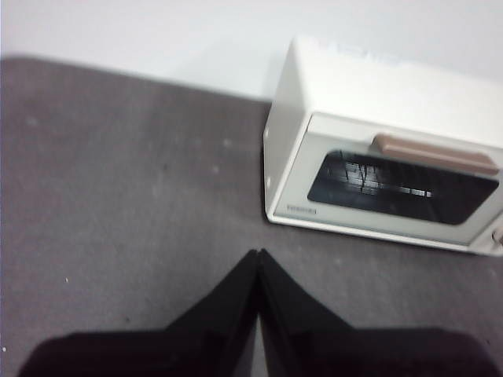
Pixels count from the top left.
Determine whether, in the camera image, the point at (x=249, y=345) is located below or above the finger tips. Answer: Below.
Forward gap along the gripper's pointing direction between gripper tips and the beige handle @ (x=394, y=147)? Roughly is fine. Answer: 23 cm.
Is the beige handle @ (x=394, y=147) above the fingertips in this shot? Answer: Yes.
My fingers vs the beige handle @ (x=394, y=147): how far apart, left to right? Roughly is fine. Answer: 14 cm right.
